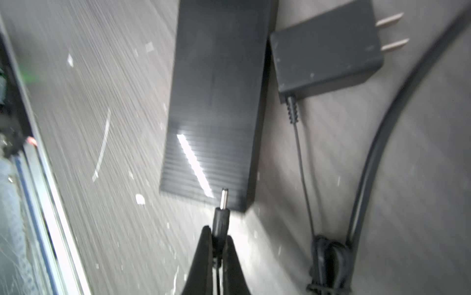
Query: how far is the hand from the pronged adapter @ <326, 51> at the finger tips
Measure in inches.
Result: 4
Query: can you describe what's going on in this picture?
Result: a gripper is holding a thin black piece with a shiny tip above a scratched, greyish metal surface. a flat black box sits on the surface next to a black power adapter with its cord bundled up. a thicker black cable curves along the right side.
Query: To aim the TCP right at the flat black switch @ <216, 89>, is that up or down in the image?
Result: up
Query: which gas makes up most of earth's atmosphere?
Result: nitrogen
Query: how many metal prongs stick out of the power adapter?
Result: two
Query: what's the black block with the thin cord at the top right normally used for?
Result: powering a device from a wall outlet
